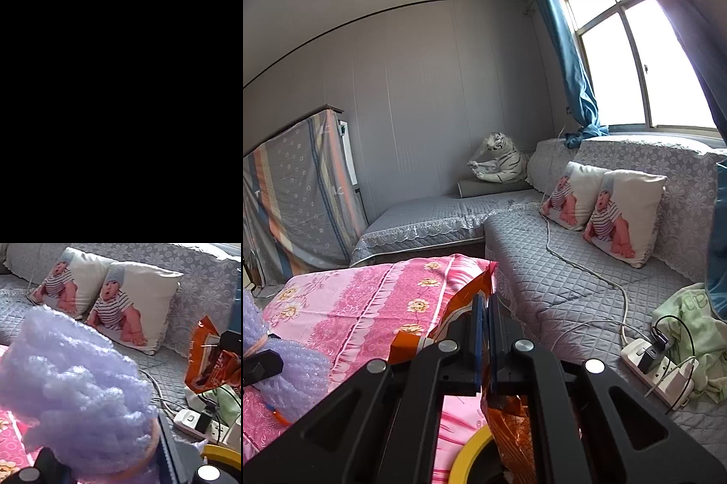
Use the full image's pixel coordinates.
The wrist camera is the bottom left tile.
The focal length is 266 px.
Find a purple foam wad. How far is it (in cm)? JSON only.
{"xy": [70, 393], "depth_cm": 8.3}
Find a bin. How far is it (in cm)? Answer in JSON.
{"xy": [237, 467], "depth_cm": 42.1}
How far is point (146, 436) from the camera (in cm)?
9.4
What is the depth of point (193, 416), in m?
0.660
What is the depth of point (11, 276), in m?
1.946
